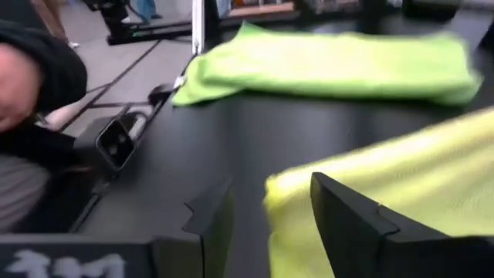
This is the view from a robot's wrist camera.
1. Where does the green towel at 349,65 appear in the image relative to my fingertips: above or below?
The green towel at 349,65 appears above the fingertips in the image.
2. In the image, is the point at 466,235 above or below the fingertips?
In the image, the point at 466,235 is below the fingertips.
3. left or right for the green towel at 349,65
The green towel at 349,65? right.
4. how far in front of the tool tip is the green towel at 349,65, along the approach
I'd say 0.268 metres.
